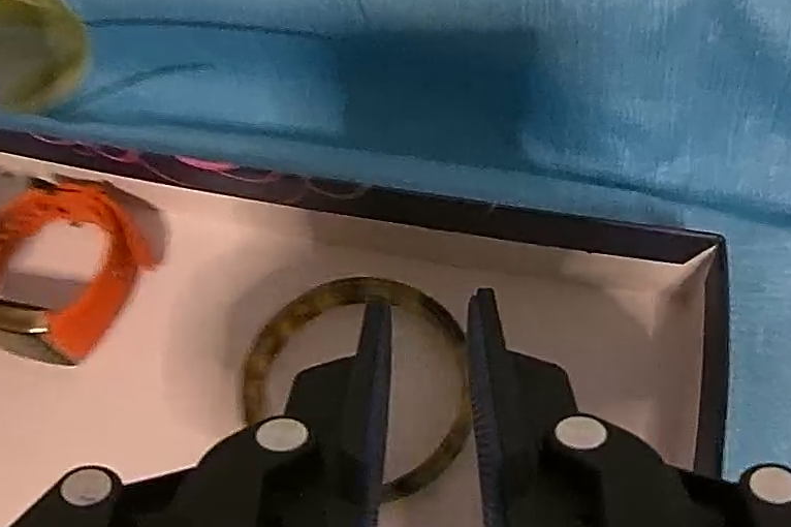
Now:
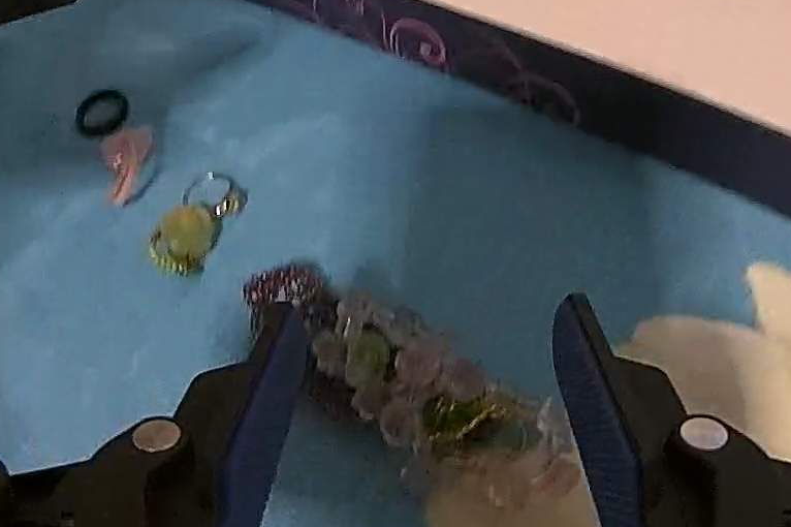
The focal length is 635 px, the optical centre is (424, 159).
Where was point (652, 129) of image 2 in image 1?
out of view
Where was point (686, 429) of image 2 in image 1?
on the gripper
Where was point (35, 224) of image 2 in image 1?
out of view
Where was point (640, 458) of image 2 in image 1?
on the gripper
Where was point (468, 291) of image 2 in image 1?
out of view
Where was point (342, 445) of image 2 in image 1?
out of view
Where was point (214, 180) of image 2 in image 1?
out of view
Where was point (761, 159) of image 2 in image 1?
out of view
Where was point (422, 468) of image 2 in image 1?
out of view
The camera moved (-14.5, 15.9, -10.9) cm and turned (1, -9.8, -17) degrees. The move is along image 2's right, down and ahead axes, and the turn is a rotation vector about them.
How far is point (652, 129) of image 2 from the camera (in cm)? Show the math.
Match in image 1: out of view, so can't triangulate
Estimated depth ≈ 18.1 cm
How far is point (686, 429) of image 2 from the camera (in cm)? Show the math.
Match in image 1: it moves with the camera, so can't triangulate
Estimated depth ≈ 7.4 cm
